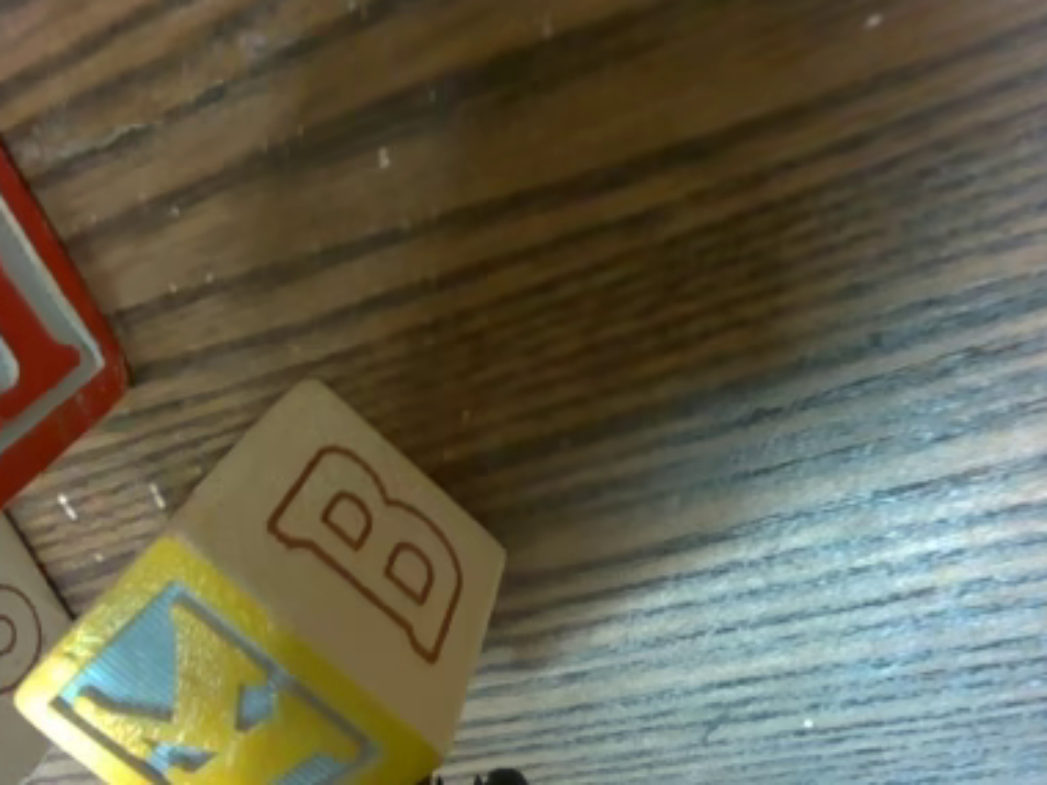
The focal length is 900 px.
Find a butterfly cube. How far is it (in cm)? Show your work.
Position in the image: (252, 684)
Edges: (160, 537), (425, 774)
Span in the image = sqrt((425 - 160)**2 + (774 - 537)**2) = 356 px
True span ~ 2.9 cm
Depth = focal length * true span / span in the image = 900 * 2.9 / 356 = 7.3 cm
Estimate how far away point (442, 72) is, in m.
0.076
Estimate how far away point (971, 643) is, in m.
0.094
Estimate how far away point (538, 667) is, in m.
0.107
